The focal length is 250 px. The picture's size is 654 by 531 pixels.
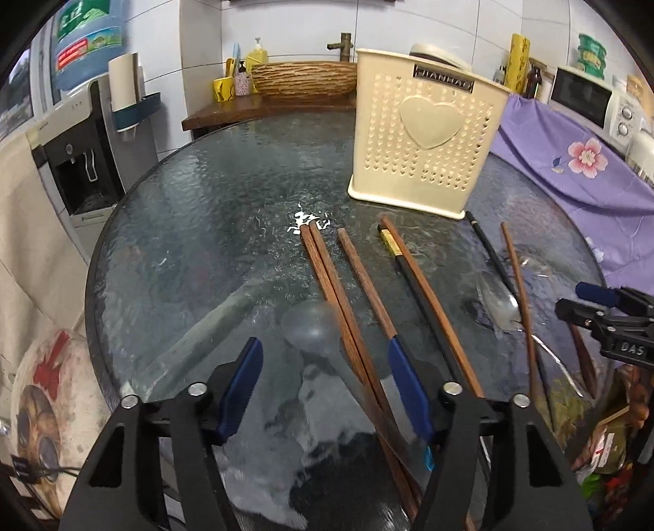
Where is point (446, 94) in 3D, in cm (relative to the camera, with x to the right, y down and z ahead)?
(10.0, -15.0, 15.0)

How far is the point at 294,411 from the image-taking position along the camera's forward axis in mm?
121

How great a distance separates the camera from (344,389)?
0.130 meters

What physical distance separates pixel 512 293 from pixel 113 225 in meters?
0.437

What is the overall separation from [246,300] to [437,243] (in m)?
0.172

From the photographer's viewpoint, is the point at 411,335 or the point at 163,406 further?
the point at 411,335

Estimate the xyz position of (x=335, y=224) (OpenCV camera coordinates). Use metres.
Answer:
(0.008, -0.047, 0.228)

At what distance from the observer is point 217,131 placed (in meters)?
0.445

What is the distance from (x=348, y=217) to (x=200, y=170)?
0.770 feet

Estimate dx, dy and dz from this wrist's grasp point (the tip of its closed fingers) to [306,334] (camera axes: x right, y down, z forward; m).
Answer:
(-0.012, 0.002, 0.022)

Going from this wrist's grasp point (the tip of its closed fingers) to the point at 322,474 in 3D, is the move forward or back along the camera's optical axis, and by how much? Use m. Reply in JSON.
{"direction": "back", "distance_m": 0.033}

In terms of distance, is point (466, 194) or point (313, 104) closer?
point (466, 194)

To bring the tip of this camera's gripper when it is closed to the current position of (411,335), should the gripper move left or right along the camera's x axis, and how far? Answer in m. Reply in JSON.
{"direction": "right", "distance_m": 0.056}

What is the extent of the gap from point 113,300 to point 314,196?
0.740 ft

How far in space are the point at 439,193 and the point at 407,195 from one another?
0.034 m

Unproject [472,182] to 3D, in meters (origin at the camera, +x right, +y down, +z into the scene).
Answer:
(0.148, -0.093, 0.210)

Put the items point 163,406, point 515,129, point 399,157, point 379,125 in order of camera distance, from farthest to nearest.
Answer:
point 515,129 > point 399,157 > point 379,125 > point 163,406

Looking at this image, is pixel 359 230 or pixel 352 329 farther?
pixel 359 230

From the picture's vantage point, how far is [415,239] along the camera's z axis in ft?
0.716

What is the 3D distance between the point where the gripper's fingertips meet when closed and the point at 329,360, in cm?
1.9

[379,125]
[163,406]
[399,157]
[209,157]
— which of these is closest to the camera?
[163,406]

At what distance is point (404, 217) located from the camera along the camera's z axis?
0.240m

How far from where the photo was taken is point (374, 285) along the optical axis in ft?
0.593

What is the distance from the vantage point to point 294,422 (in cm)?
11.6

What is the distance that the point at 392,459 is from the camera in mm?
102

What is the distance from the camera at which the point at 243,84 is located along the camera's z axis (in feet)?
2.463

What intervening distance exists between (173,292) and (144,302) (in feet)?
0.092
